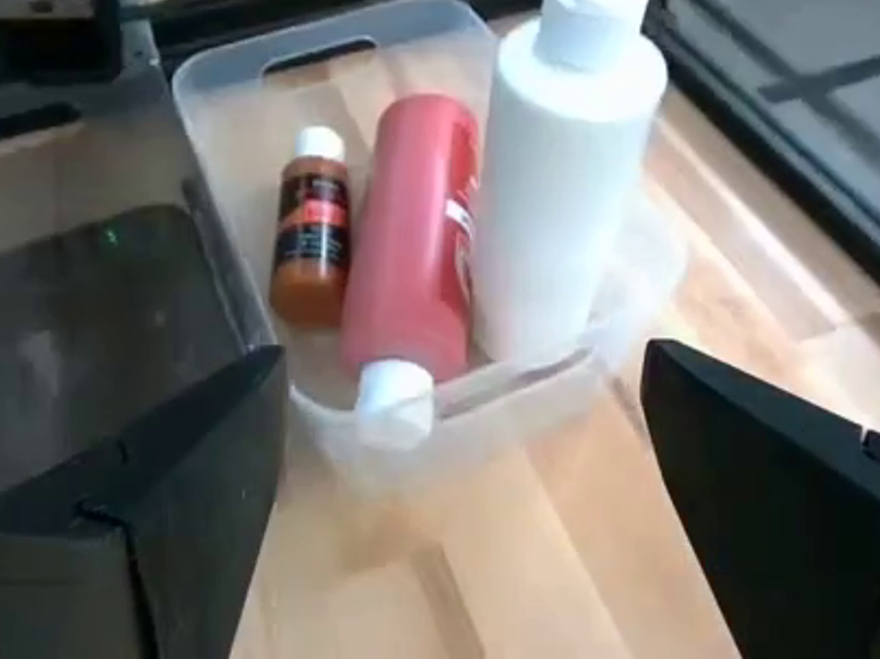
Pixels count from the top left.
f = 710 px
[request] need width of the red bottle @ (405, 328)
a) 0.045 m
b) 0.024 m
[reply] a) 0.045 m
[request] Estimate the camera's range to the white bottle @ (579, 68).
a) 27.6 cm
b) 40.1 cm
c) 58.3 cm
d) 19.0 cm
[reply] d) 19.0 cm
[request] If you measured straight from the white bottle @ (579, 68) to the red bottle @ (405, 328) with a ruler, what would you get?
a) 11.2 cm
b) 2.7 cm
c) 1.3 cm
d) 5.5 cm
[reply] a) 11.2 cm
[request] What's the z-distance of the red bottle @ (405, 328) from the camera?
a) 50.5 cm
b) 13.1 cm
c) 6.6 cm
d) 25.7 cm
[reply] d) 25.7 cm
